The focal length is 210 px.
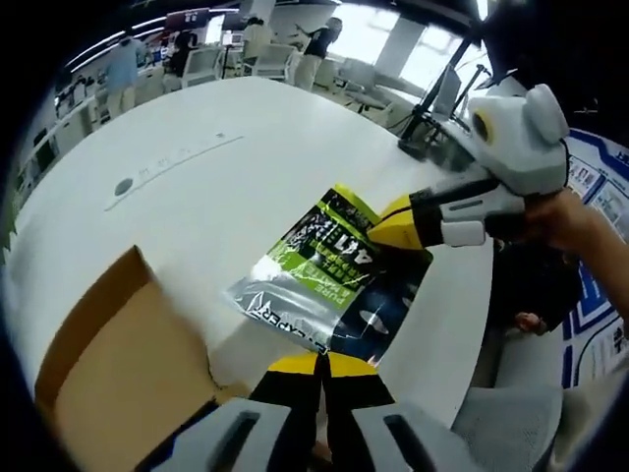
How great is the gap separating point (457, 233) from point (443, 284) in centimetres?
19.1

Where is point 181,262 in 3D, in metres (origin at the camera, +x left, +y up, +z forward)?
(0.157, -0.005, 0.188)

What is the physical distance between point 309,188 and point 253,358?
0.787 feet

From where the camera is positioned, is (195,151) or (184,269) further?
(195,151)

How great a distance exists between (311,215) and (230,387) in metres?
0.17

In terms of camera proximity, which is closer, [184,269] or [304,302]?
[304,302]

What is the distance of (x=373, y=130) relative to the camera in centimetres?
52.4

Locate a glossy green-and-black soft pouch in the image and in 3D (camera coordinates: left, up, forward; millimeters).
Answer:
(329,280), at (-4, -18, 156)

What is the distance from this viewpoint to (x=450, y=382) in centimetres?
19.9

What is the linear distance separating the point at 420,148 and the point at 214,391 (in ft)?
2.21

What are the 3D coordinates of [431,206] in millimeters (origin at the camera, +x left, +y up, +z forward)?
(-82, 39, 140)

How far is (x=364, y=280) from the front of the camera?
0.524 feet

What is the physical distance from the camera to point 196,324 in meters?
0.16

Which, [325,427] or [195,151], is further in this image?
[195,151]

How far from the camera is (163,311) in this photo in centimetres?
15.7

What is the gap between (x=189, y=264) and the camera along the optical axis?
7.49 inches

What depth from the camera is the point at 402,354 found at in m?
0.20

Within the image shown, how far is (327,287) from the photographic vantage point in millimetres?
152
